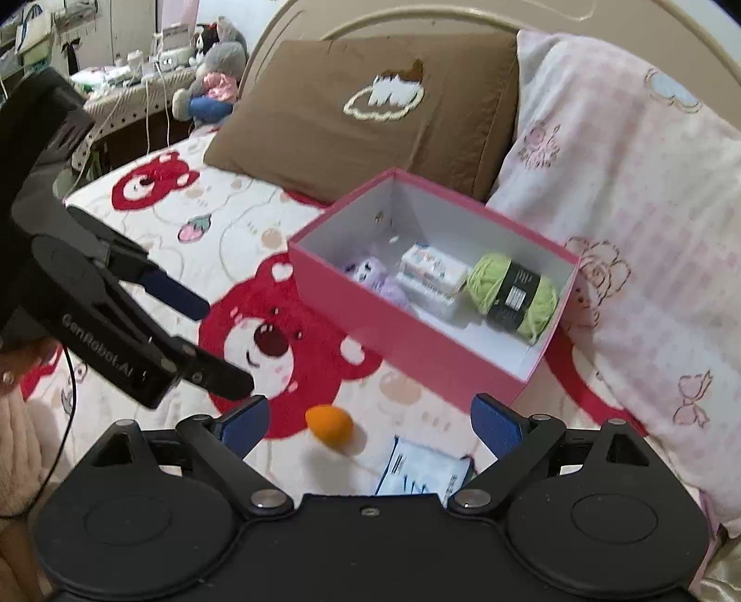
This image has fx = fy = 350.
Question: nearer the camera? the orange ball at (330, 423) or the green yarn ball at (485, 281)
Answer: orange ball

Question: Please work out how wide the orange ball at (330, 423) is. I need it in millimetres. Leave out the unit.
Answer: 49

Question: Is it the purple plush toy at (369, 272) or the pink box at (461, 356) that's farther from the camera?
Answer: purple plush toy

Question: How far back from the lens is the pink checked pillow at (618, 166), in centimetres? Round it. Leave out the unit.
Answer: 28

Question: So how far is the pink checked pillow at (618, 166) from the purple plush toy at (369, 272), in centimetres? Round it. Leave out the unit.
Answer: 33

